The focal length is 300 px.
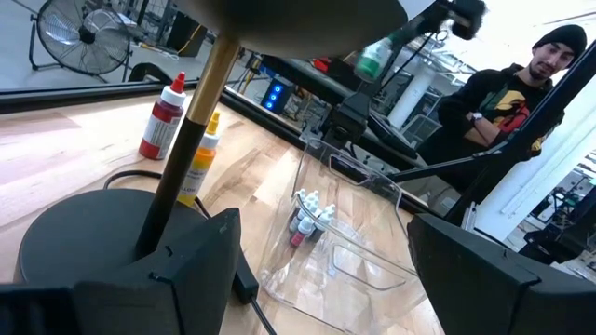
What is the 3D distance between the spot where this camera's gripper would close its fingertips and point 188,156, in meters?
0.124

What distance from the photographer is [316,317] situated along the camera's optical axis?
0.300 metres

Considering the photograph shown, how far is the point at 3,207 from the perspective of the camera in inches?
9.79

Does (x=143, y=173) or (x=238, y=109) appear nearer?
(x=143, y=173)

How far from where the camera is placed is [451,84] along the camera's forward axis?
134.62 inches

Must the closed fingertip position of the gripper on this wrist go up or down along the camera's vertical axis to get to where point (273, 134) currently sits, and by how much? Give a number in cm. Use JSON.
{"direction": "up", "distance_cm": 11.1}

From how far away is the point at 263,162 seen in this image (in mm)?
586

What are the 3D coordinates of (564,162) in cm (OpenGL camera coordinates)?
(222.2, 7.2, -250.8)

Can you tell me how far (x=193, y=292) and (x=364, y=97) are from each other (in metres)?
0.684

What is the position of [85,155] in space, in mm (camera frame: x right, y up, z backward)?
(-256, 18, -355)

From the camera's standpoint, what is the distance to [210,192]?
16.55 inches

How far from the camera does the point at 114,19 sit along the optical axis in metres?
1.735

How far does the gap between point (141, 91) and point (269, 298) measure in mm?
479

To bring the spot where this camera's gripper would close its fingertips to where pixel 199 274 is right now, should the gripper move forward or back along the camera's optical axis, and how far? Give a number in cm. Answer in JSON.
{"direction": "back", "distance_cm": 3.9}

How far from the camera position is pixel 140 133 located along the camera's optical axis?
0.459m

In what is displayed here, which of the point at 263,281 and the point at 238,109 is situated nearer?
the point at 263,281

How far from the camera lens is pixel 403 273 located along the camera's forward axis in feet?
0.924

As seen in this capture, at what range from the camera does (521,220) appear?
2.712 metres

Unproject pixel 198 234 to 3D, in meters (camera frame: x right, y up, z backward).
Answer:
(-0.027, -0.017, -0.080)

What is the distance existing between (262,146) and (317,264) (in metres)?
0.382

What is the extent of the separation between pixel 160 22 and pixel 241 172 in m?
3.089

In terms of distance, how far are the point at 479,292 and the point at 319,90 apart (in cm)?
89.5

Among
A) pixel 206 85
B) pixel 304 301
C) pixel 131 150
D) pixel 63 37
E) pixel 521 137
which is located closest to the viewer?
pixel 206 85

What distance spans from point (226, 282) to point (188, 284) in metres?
0.027

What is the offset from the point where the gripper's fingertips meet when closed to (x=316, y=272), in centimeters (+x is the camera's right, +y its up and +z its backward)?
(0.7, -8.9, -21.3)

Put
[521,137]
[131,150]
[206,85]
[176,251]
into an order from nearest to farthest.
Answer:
[176,251]
[206,85]
[131,150]
[521,137]

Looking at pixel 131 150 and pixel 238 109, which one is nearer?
pixel 131 150
